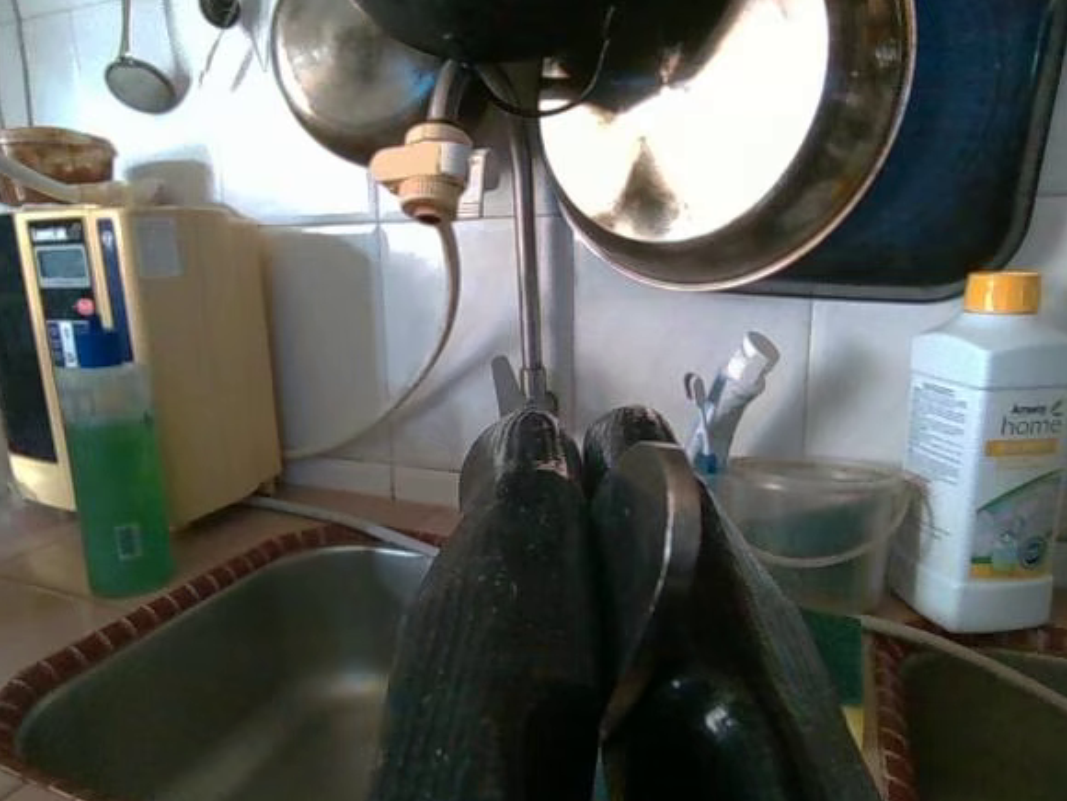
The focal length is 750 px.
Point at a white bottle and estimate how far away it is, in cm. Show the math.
Position in the image: (992, 464)
Edges: (959, 632), (1010, 273)
Span in pixels = sqrt((1010 - 959)**2 + (632 - 273)**2) = 363 px
Actual span ~ 22.3 cm
Depth = focal length * actual span / span in pixels = 750 * 22.3 / 363 = 46.1 cm
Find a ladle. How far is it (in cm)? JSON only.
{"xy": [144, 69], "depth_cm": 74.2}
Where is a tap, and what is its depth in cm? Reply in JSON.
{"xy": [525, 262], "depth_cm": 60.7}
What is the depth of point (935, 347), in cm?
46.9
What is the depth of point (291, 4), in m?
0.568
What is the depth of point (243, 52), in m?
0.716
